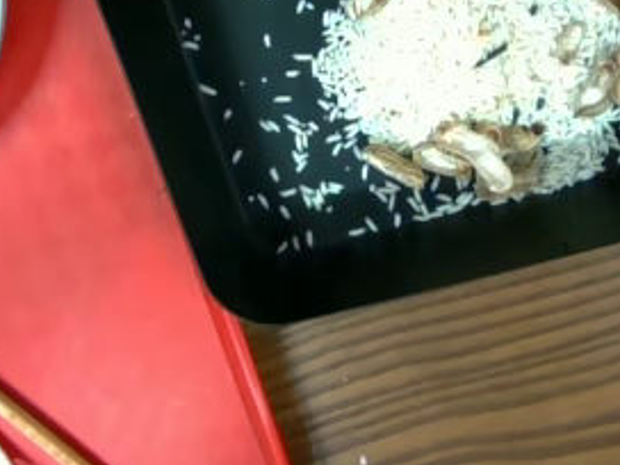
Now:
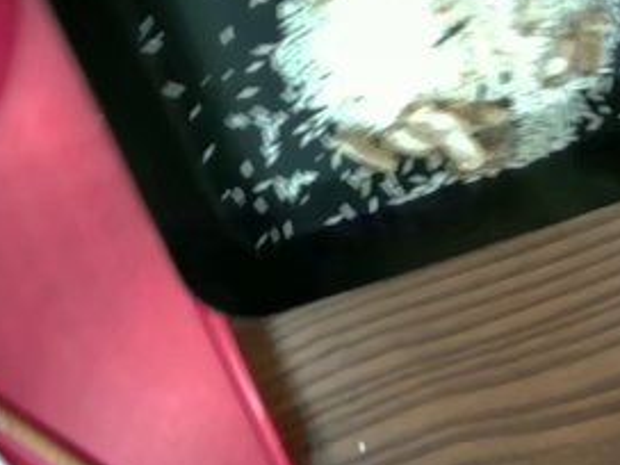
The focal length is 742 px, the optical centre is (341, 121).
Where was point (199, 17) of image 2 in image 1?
[241, 20]
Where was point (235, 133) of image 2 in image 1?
[269, 136]
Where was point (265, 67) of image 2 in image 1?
[303, 74]
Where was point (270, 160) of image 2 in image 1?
[299, 167]
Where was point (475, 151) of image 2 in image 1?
[503, 174]
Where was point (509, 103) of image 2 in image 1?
[541, 129]
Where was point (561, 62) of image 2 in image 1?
[596, 93]
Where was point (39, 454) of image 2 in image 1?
[38, 446]
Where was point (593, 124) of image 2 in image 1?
out of view
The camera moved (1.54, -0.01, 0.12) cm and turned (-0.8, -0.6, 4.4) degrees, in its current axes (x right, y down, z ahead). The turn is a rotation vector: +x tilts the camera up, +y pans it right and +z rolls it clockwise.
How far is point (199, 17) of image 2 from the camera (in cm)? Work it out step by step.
Match in image 1: (241, 20)
Lens distortion: small
Without the rotation = (241, 20) rotated by (0.8, 0.6, -4.4) degrees = (241, 17)
Shift in x = 241 - 199 = 42 px
Pixels from centre = 241 - 341 = -100 px
Depth = (focal length * move right - pixels from centre * move ahead) / shift = (742 * 1.54 - (-100) * 0.12) / 42 = (1142.68 - (-12)) / 42 = 1154.68 / 42 = 27.5 cm
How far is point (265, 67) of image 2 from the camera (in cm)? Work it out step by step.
Match in image 1: (303, 74)
Lens distortion: small
Without the rotation = (303, 74) rotated by (0.8, 0.6, -4.4) degrees = (307, 66)
Shift in x = 307 - 265 = 42 px
Pixels from centre = 307 - 341 = -34 px
Depth = (focal length * move right - pixels from centre * move ahead) / shift = (742 * 1.54 - (-34) * 0.12) / 42 = (1142.68 - (-4.08)) / 42 = 1146.76 / 42 = 27.3 cm
